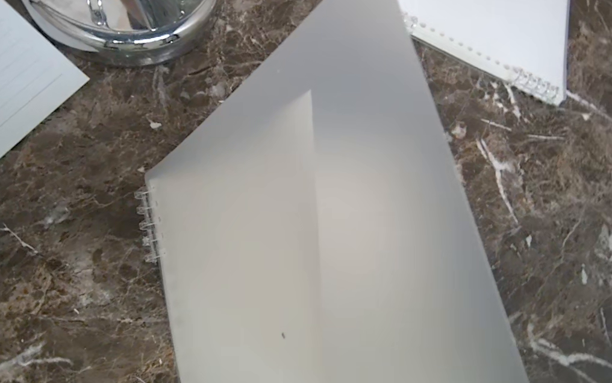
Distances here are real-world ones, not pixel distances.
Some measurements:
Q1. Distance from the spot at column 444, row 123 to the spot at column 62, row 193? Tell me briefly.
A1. Close to 28.9 cm.

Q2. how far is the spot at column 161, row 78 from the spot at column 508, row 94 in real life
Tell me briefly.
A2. Approximately 30.0 cm.

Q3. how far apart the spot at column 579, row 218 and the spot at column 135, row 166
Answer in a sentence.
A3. It's about 35.9 cm.

